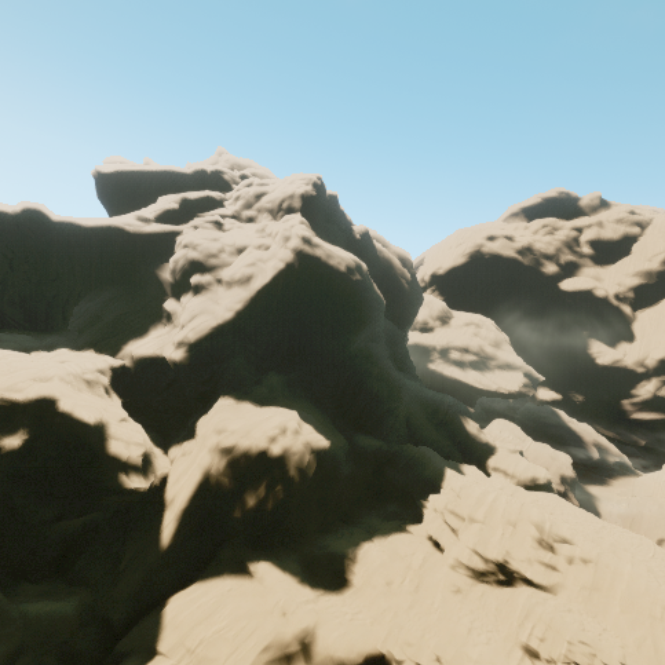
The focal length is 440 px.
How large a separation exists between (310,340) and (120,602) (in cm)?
2437

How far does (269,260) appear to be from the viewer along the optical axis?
4195 centimetres

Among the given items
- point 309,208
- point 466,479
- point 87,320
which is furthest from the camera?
point 309,208

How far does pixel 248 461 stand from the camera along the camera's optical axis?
27.7 metres

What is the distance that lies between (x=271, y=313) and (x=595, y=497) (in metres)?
62.1

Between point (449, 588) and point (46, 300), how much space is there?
43.0 metres

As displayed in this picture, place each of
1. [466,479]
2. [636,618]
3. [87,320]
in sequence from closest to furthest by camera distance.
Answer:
[636,618], [466,479], [87,320]

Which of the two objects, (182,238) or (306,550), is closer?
(306,550)

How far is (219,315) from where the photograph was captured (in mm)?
36975

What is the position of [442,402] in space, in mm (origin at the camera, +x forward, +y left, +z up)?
(54230, -13696, -8817)

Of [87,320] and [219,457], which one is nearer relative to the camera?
[219,457]

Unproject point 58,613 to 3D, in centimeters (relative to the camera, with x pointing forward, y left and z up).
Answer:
(2174, 1400, -1439)

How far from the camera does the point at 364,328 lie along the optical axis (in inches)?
1736

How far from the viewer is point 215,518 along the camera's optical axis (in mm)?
26072

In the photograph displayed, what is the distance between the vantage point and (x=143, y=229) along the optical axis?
44856mm

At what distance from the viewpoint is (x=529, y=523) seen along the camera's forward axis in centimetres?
2737

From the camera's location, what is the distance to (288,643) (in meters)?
20.3

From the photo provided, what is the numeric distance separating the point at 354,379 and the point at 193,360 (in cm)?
1554

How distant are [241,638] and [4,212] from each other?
41.5 metres

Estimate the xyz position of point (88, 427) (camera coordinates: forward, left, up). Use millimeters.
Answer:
(23308, 13014, -5119)

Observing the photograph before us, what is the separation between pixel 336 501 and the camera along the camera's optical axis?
105 feet

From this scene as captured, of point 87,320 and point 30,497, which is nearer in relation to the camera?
point 30,497

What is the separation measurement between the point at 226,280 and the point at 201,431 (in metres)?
16.1
